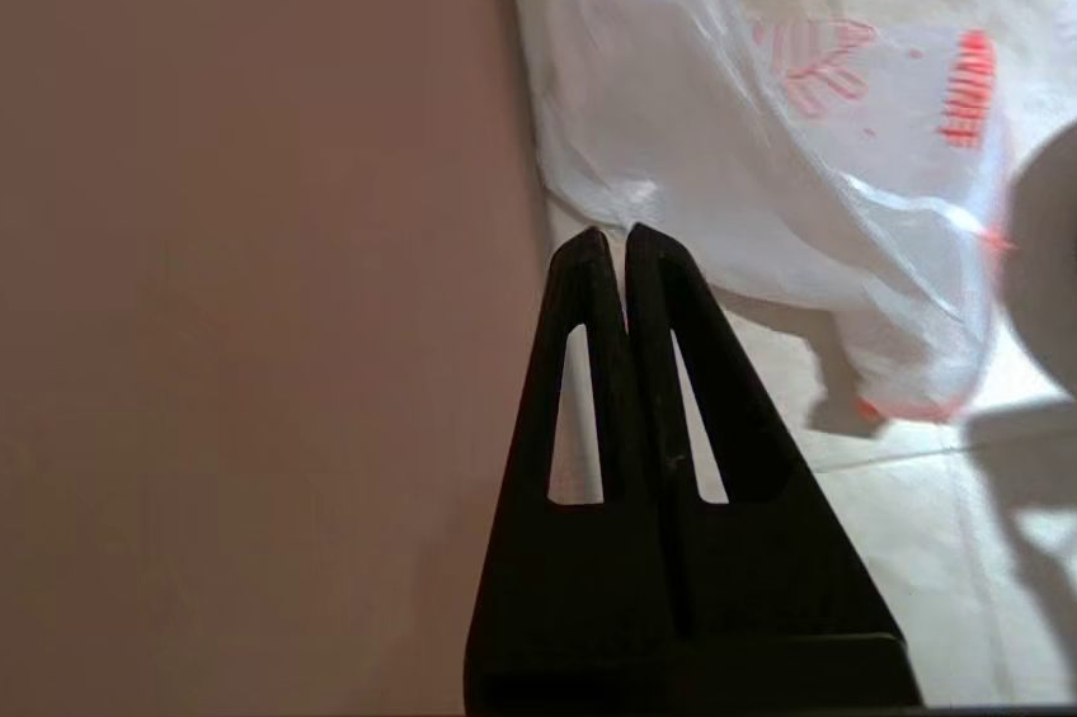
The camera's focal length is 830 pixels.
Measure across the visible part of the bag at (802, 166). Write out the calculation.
True size ≈ 36.3 cm
Edges: (553, 56), (999, 253)
Apparent size = √((999 - 553)² + (253 - 56)²) = 488 px
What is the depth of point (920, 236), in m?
0.574
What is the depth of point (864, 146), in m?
0.643
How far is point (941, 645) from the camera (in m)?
0.640
